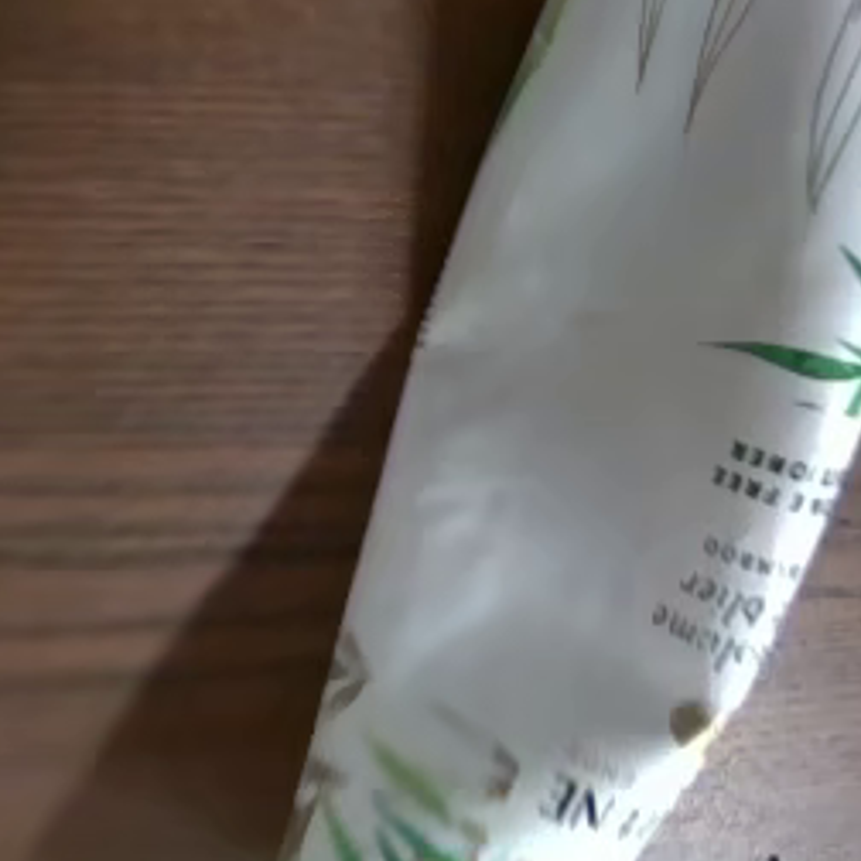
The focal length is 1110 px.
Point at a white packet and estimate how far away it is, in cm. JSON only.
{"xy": [736, 131], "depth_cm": 12.5}
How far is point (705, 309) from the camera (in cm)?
13.0
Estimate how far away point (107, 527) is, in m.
0.162
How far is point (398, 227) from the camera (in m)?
0.158
